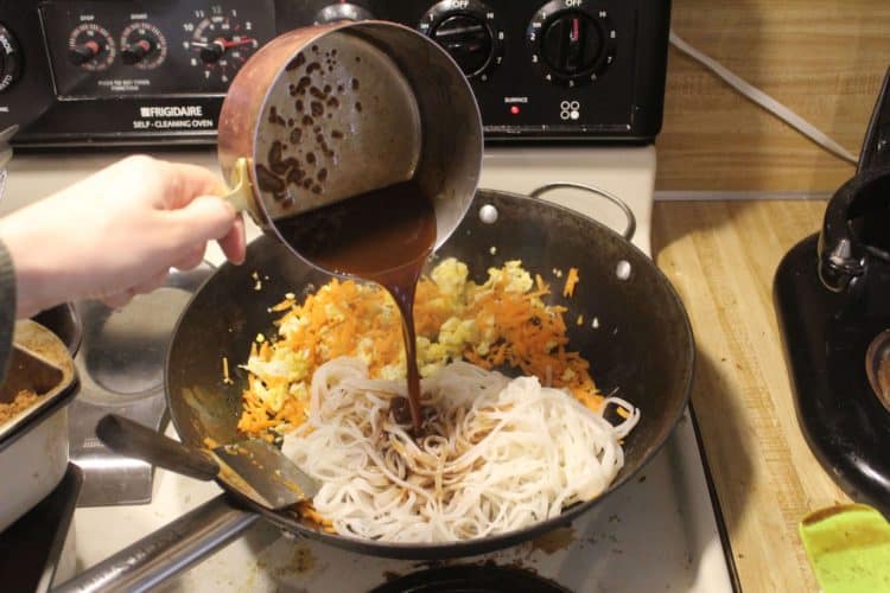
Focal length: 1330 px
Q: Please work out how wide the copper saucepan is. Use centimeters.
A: 15.4 cm.
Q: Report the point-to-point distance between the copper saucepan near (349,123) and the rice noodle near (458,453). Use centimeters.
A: 22.2 cm.
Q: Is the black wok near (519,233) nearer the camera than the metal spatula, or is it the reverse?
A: The metal spatula.
